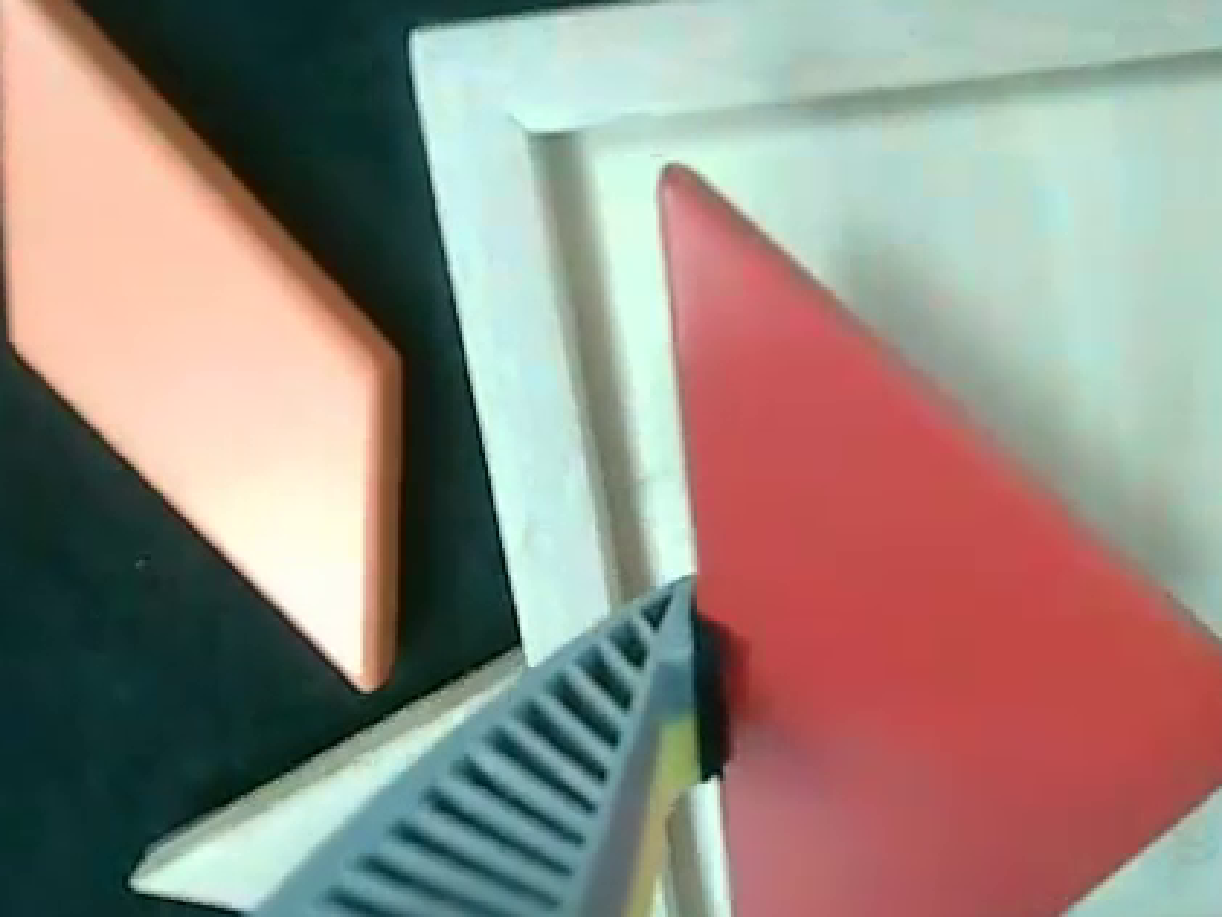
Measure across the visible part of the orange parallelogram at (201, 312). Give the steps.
Real size ≈ 2.8 cm
Edge pixels: (87, 419), (287, 233)
Apparent size = sqrt((287 - 87)^2 + (419 - 233)^2) = 273 px
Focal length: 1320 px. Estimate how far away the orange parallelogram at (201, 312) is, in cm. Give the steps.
Depth = focal length * real size / apparent size = 1320 * 2.8 / 273 = 13.5 cm
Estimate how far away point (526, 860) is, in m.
0.09
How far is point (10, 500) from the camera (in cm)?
13.3
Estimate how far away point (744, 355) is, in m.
0.11
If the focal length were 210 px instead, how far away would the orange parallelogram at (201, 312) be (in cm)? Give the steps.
Depth = focal length * real size / apparent size = 210 * 2.8 / 273 = 2.2 cm
